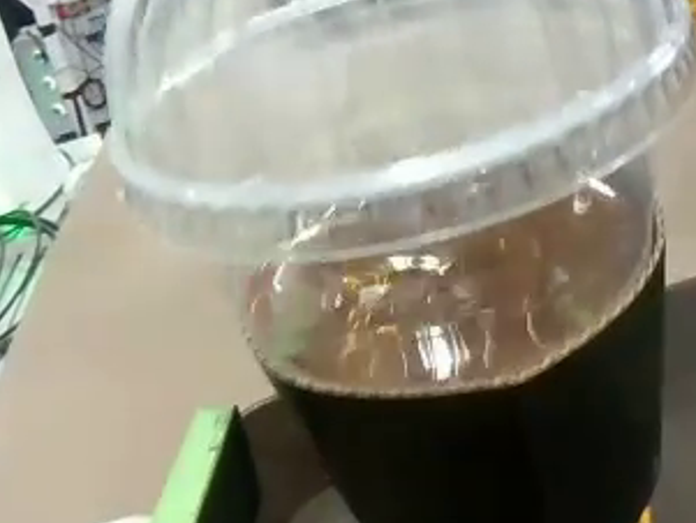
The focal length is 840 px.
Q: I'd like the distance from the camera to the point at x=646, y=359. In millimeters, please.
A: 132 millimeters.
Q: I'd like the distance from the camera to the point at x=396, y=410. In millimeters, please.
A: 119 millimeters.
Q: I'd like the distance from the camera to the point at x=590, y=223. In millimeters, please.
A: 111 millimeters.
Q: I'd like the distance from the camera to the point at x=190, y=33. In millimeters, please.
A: 101 millimeters.
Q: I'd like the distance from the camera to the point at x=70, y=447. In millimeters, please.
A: 312 millimeters.
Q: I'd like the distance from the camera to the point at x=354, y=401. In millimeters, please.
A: 121 millimeters.
